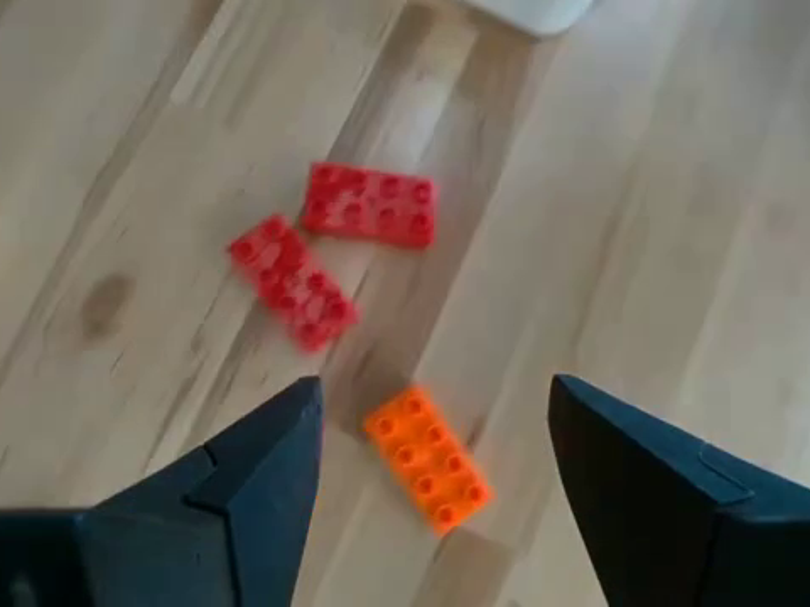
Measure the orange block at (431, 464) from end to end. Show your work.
Actual span: about 6.4 cm
Edge pixels: (387, 402), (468, 516)
Span in the image = sqrt((468 - 387)^2 + (516 - 402)^2) = 140 px
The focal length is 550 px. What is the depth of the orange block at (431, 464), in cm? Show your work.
Distance = focal length * actual span / span in the image = 550 * 6.4 / 140 = 25.1 cm
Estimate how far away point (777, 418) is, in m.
0.29
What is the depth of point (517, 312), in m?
0.28
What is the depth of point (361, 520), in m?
0.26
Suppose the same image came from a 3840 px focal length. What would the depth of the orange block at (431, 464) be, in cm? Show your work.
Distance = focal length * actual span / span in the image = 3840 * 6.4 / 140 = 175.5 cm
